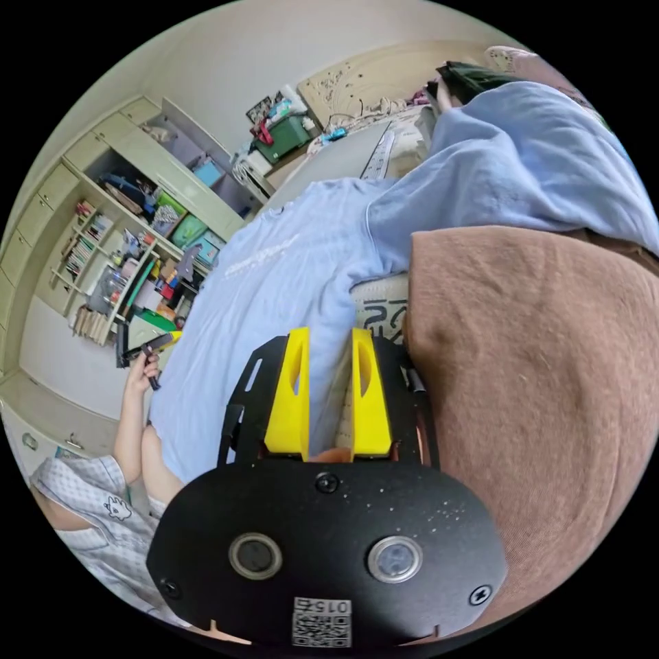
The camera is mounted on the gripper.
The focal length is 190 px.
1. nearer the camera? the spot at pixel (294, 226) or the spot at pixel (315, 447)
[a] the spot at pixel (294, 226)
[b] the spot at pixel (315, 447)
b
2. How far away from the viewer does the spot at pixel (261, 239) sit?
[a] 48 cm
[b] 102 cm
a
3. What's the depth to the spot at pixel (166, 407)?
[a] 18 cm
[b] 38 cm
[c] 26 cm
b
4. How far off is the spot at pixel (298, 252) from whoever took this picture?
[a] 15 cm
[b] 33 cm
b
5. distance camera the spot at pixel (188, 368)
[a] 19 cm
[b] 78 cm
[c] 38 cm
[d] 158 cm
c
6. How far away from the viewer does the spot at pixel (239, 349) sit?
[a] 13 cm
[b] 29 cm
b
